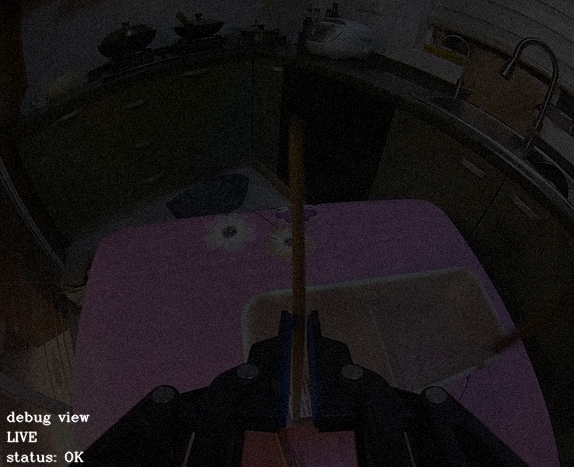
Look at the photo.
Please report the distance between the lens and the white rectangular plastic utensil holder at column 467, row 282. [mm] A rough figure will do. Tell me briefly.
It's 140 mm away.
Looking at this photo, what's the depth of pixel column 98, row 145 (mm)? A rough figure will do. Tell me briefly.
Depth: 1015 mm.
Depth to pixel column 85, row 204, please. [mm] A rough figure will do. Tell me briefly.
Estimated at 1143 mm.
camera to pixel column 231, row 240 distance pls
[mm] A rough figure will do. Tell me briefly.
It's about 357 mm away.
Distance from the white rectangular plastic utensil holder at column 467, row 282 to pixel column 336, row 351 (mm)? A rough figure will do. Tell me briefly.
Straight line: 110 mm.
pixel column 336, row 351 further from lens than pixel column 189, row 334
no
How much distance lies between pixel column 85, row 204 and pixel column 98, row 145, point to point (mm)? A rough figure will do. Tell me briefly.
338 mm
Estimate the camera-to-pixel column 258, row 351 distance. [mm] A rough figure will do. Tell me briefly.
Approximately 91 mm.
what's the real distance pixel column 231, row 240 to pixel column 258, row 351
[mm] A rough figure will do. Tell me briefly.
About 276 mm.
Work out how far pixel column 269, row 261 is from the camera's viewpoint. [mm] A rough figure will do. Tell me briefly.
I'd say 334 mm.
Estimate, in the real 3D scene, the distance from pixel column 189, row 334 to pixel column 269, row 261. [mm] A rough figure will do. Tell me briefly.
About 132 mm.
